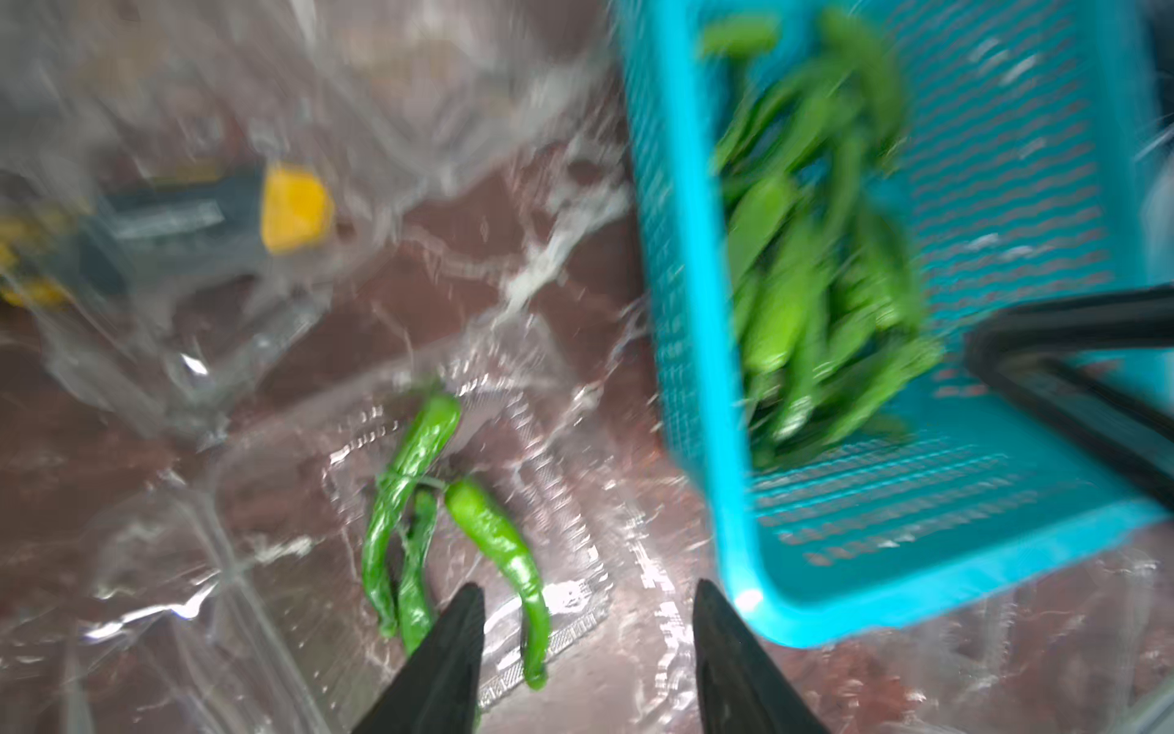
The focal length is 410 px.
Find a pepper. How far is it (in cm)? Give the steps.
Position in the image: (474, 511)
Edge pixels: (464, 478), (546, 654)
Apparent span = √((546 - 464)² + (654 - 478)²) = 194 px
Real span ≈ 9.1 cm
Distance from the camera = focal length · real span / apparent span = 410 · 9.1 / 194 = 19.2 cm
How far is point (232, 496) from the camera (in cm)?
17.6
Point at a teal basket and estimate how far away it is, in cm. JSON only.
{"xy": [874, 539], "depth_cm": 16.5}
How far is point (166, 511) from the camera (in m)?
0.170
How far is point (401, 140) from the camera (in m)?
0.202
